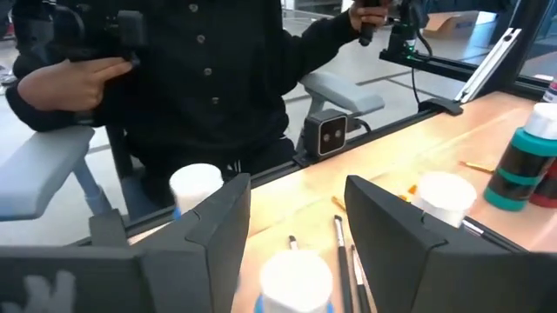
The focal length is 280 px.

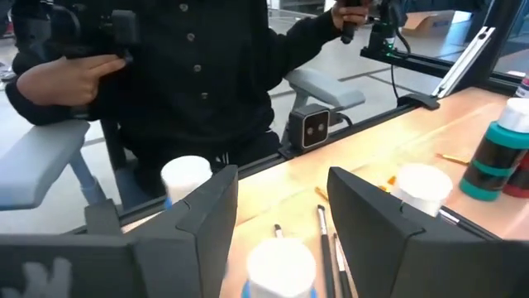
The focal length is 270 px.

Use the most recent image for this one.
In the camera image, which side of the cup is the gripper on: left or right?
Left.

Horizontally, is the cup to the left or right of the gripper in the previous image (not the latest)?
Right.

